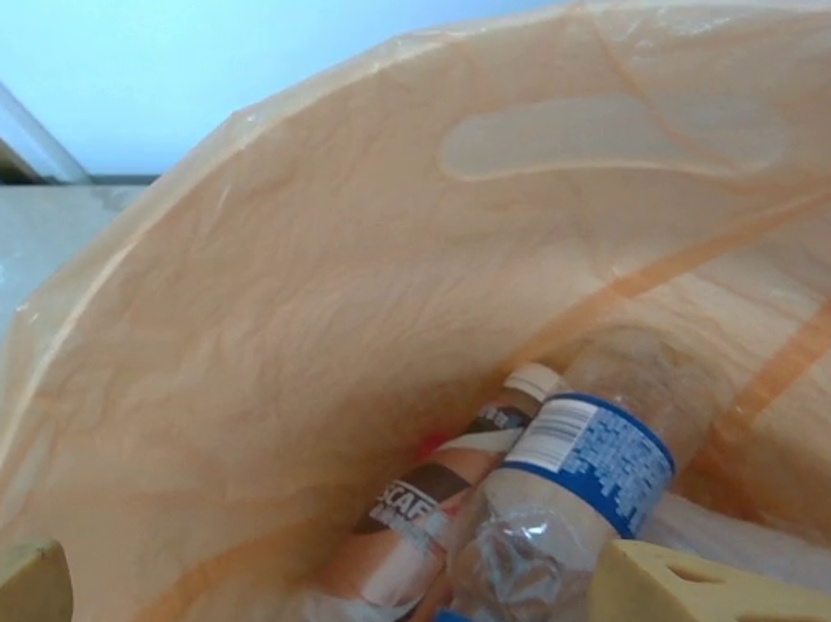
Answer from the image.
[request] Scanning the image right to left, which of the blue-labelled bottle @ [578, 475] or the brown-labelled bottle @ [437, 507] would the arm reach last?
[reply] the brown-labelled bottle
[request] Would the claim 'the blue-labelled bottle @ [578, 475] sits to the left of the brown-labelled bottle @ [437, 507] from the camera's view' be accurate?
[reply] no
